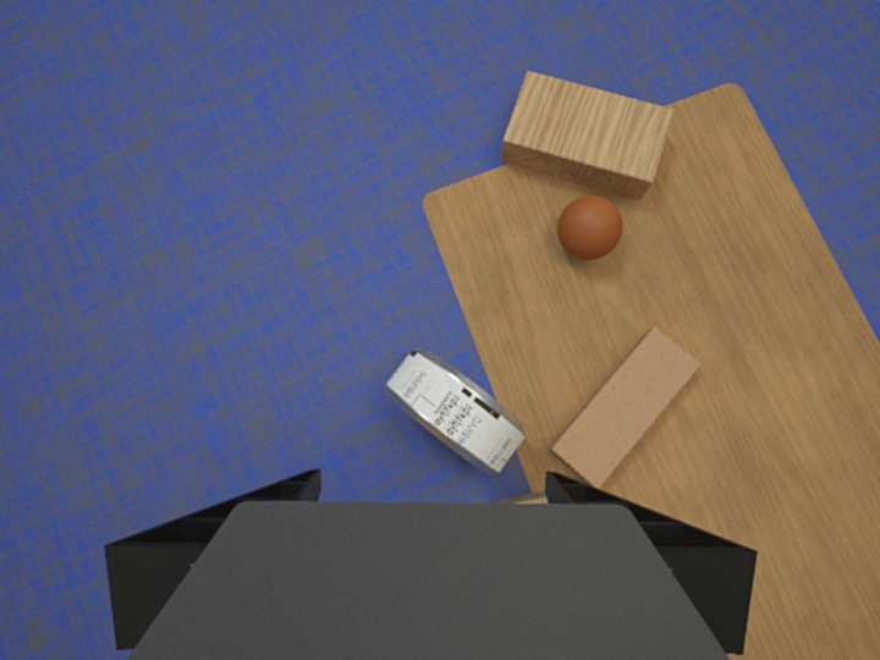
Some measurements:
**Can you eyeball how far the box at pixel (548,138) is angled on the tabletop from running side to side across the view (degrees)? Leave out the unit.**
19

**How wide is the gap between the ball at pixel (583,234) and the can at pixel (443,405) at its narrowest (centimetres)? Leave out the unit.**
11.3

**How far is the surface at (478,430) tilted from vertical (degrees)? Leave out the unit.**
64

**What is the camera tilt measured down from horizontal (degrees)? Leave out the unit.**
79

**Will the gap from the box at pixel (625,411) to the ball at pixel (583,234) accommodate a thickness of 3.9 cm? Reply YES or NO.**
YES

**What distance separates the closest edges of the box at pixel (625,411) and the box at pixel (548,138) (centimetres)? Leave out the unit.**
9.4

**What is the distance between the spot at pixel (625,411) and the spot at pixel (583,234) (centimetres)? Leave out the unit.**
11.7

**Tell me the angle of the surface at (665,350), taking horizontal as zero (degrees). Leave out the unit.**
0

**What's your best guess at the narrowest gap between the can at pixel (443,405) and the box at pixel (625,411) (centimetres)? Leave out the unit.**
2.6

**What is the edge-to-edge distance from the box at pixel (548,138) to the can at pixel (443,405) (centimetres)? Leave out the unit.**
15.5

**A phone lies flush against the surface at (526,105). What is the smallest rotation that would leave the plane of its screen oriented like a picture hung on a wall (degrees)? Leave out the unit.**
90

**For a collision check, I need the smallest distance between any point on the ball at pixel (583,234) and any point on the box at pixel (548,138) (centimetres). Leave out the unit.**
1.8

